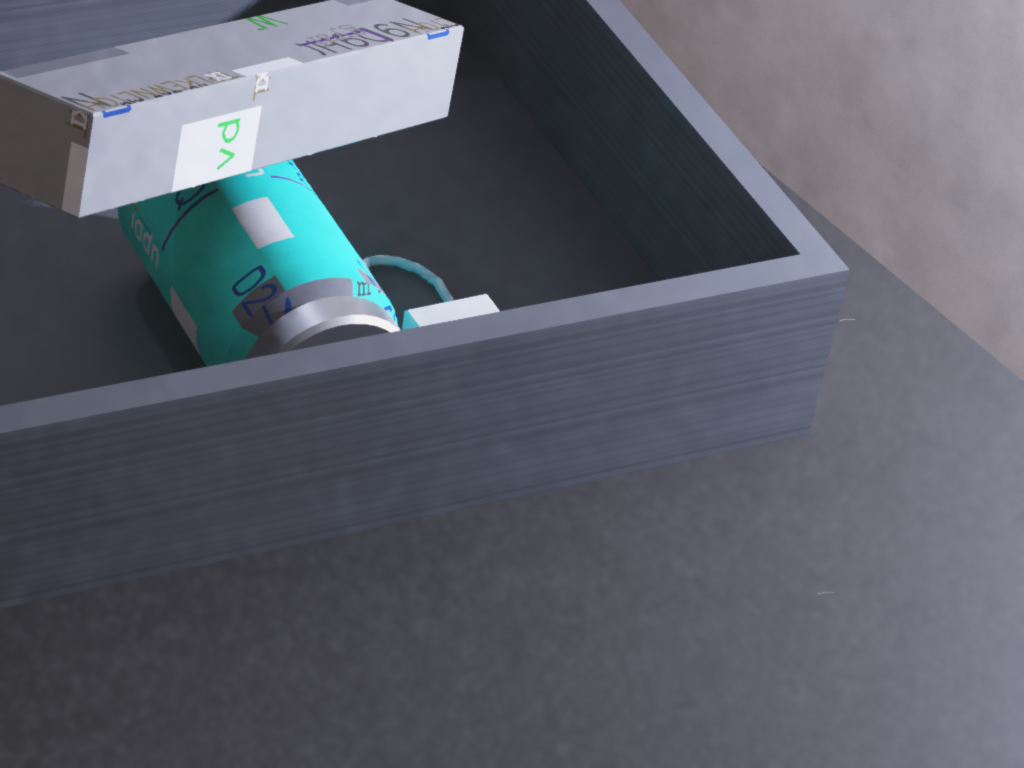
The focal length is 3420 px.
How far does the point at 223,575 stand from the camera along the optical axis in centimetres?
113.3

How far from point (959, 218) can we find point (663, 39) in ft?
0.797

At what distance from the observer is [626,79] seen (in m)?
1.285

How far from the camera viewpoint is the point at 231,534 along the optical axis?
1.133 metres

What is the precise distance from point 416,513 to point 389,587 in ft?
0.121

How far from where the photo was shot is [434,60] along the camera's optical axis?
1245 mm

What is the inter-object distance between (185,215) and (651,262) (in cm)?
19.6

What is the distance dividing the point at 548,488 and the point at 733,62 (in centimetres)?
74.9

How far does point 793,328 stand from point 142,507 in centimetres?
24.2

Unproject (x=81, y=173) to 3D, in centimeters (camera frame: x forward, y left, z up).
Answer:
(109.4, 13.8, 6.7)

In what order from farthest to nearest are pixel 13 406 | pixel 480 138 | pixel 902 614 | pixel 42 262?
1. pixel 480 138
2. pixel 42 262
3. pixel 902 614
4. pixel 13 406

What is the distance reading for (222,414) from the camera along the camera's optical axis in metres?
1.096

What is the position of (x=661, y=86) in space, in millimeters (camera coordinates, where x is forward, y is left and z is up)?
(1262, -55, 110)

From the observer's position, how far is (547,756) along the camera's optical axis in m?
1.088

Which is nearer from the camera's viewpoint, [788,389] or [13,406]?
[13,406]

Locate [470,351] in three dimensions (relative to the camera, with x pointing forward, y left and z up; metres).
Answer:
(1.129, 0.014, 0.011)

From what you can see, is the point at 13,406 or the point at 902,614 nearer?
the point at 13,406

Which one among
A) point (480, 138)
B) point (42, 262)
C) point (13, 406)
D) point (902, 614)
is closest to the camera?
point (13, 406)

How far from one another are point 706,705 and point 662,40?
2.891ft

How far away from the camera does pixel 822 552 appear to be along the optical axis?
1.184 metres

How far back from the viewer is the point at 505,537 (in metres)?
1.168

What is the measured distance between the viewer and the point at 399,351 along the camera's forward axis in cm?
111.8

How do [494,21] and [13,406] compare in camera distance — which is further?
[494,21]
